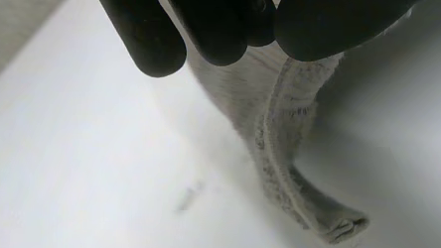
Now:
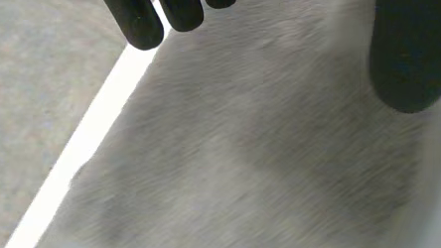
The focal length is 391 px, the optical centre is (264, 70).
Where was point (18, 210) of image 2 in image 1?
[39, 19]
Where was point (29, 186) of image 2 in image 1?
[50, 2]
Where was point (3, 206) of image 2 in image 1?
[28, 13]
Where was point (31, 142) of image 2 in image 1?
out of view
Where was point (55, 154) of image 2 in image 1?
out of view
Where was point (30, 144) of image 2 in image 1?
out of view
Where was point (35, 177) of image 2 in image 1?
out of view
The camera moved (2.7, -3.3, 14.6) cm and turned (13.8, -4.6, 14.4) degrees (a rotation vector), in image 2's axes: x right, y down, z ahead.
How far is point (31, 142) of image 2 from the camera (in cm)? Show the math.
Match in image 1: out of view, so can't triangulate
Depth by eye ≈ 58.1 cm
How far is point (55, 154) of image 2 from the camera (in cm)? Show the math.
Match in image 1: out of view, so can't triangulate
Depth by eye ≈ 59.7 cm
